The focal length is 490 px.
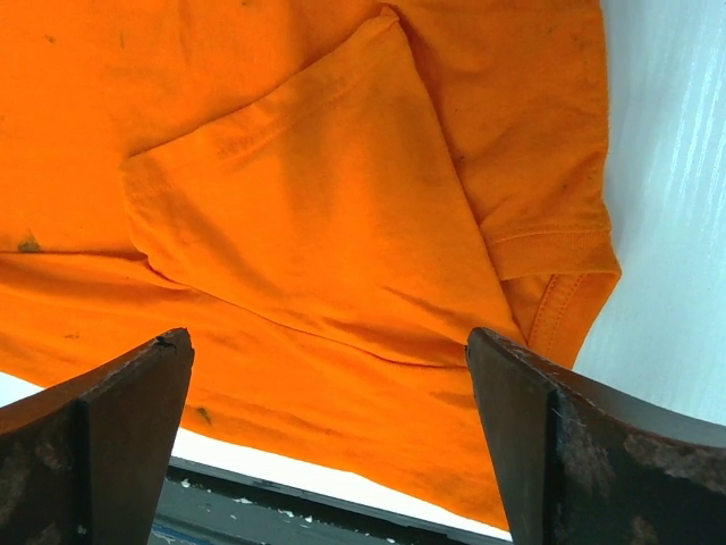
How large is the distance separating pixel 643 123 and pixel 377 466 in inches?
8.62

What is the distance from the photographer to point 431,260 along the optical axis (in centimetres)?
22.9

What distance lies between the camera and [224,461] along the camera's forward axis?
33.7 cm

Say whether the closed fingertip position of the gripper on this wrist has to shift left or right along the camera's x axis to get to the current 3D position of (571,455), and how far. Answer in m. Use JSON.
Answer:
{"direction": "right", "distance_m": 0.047}

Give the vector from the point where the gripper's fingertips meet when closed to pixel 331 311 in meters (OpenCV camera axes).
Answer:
(-0.006, 0.001, 0.109)

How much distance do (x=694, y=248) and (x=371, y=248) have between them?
13.3 cm

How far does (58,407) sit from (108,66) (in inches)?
8.54

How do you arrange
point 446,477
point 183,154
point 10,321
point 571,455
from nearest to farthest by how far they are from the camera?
point 571,455 → point 183,154 → point 446,477 → point 10,321

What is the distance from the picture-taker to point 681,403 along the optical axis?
0.230m

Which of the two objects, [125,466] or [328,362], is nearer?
[125,466]

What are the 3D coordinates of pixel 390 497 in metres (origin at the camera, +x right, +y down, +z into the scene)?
(0.017, 0.141, 0.306)

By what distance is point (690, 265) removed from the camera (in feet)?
0.676

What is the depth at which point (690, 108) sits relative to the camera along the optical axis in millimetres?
186

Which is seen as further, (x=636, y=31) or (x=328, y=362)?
(x=328, y=362)

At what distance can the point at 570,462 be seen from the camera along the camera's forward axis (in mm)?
88

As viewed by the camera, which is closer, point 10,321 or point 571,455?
point 571,455

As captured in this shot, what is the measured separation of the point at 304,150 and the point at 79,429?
16.7 cm

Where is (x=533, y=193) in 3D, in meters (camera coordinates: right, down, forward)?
(0.070, -0.032, 0.207)

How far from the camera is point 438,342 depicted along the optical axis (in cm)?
24.6

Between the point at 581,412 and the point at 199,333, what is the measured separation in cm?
24.7

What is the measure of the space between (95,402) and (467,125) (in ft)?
0.567

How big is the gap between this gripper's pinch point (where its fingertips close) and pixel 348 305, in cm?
10.4

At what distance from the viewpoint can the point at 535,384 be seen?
0.102 meters

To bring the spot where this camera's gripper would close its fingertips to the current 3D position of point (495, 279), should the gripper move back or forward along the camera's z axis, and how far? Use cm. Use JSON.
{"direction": "forward", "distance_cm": 7.6}

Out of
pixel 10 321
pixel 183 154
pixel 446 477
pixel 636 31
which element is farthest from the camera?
pixel 10 321

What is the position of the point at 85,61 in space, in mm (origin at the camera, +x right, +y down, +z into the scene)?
(-142, -108, 242)

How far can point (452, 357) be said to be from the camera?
0.809ft
